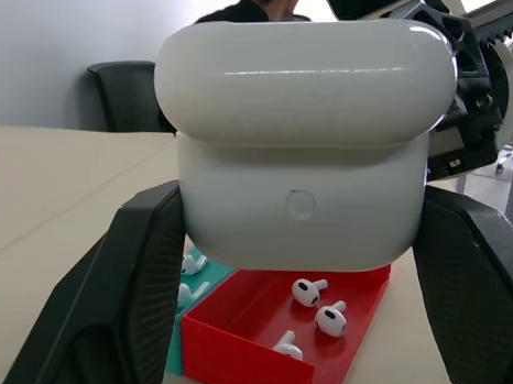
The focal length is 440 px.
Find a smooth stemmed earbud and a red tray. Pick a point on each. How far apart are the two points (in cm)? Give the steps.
Smooth stemmed earbud: pixel (306, 293), depth: about 28.5 cm
Red tray: pixel (262, 376), depth: about 19.9 cm
Difference in the image plane: about 3.1 cm
Depth difference = 28.5 - 19.9 = 8.6 cm
Straight-line distance = sqrt(difference in the image plane^2 + depth difference^2) = sqrt(3.1^2 + 8.6^2) = 9.1 cm
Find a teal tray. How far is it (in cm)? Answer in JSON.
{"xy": [206, 274], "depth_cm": 30.4}
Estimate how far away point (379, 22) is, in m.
0.076
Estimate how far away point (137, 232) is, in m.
0.073
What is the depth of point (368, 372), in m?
0.231
